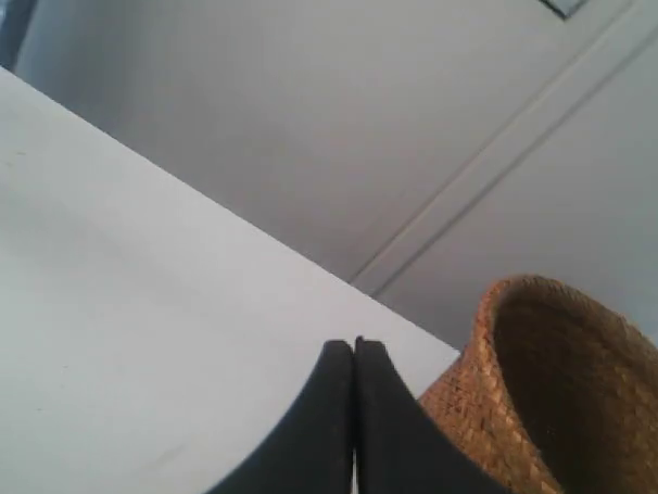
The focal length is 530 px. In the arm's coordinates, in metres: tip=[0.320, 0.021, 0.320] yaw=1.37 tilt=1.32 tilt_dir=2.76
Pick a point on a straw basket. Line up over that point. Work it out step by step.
Straw basket: at (565, 403)
Spot straight below the gripper: below the picture
Offset right in the picture ≈ 0.347 m
Offset up in the picture ≈ 0.220 m
Picture right, in the arm's axes = (cos(yaw), sin(yaw)) = (cos(1.37), sin(1.37)) = (0.199, 0.980)
Picture up, in the arm's axes = (-sin(yaw), cos(yaw)) = (-0.980, 0.199)
Move = offset right × picture right + offset up × picture up = 0.347 × (0.199, 0.980) + 0.220 × (-0.980, 0.199) = (-0.147, 0.384) m
Goal = tip + move = (0.320, 0.021) + (-0.147, 0.384) = (0.173, 0.405) m
Distance to move = √((-0.147)² + 0.384²) = 0.411 m
Lined up to begin with (within 0.02 m)? 0.411 ≥ 0.02, so no
